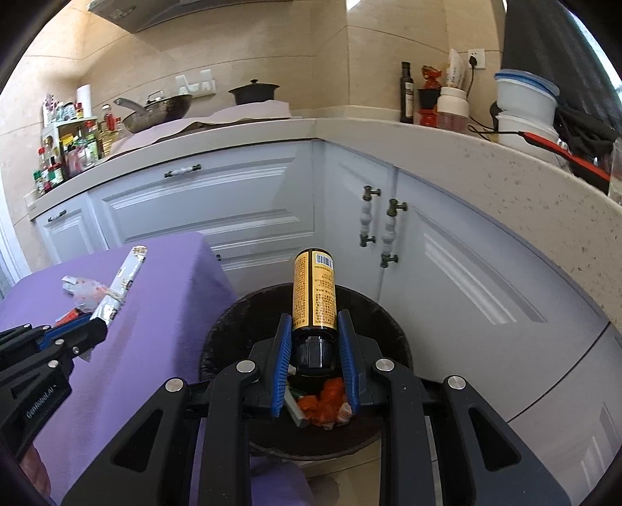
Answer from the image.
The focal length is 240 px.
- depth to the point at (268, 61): 847 mm
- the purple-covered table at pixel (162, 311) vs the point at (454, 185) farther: the purple-covered table at pixel (162, 311)
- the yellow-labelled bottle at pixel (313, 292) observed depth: 121 mm
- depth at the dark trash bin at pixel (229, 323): 325 mm
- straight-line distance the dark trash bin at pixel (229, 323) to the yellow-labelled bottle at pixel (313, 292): 250 mm
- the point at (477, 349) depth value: 211 mm
